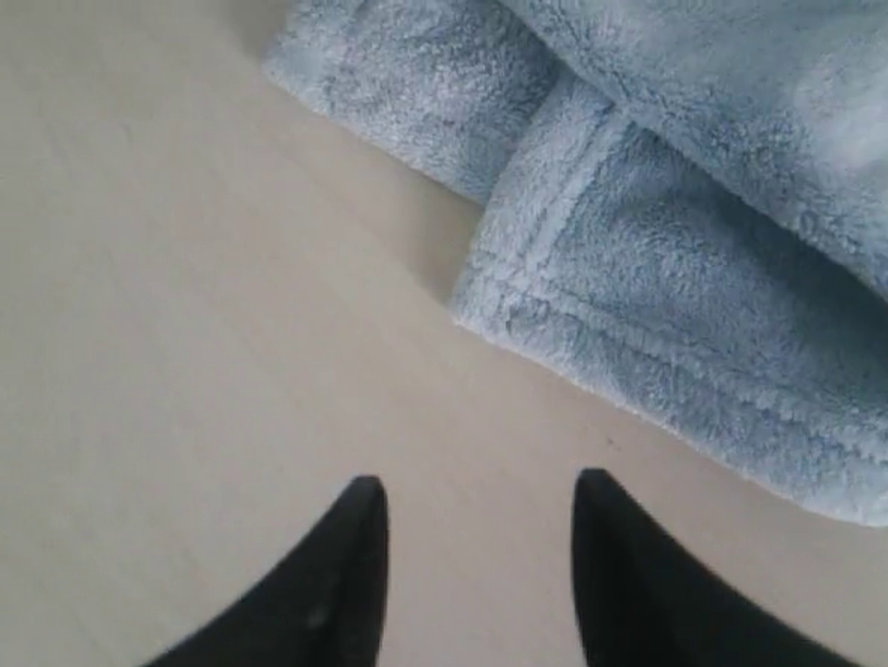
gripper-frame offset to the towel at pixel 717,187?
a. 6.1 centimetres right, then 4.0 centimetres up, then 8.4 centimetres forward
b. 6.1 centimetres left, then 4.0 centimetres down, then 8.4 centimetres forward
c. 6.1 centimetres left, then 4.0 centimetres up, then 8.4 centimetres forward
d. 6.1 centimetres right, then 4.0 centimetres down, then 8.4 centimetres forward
a. 6.1 centimetres right, then 4.0 centimetres up, then 8.4 centimetres forward
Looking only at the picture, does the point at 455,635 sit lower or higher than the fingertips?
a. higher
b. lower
b. lower
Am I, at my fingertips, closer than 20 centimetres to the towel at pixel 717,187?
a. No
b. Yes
b. Yes
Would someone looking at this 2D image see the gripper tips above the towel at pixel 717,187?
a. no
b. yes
a. no
